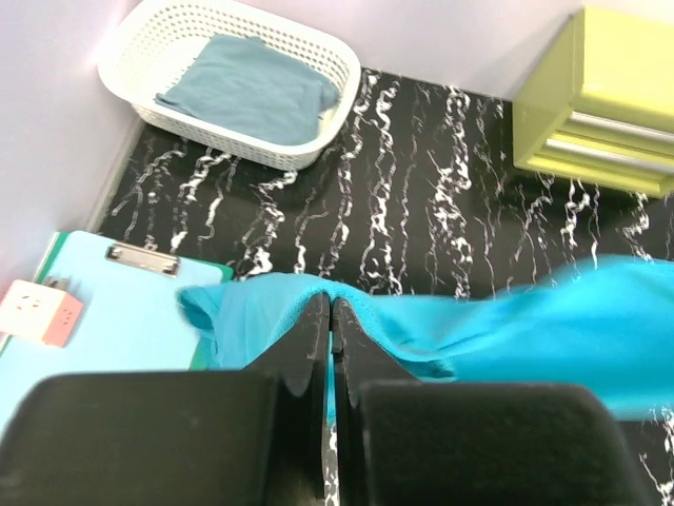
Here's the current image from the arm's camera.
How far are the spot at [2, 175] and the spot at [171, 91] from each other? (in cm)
27 cm
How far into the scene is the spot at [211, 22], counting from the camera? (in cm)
68 cm
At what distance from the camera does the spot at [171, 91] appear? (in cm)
63 cm
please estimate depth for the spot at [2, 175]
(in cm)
45 cm
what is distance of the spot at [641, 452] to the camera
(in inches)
22 in
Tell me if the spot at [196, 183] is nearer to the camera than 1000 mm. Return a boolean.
True
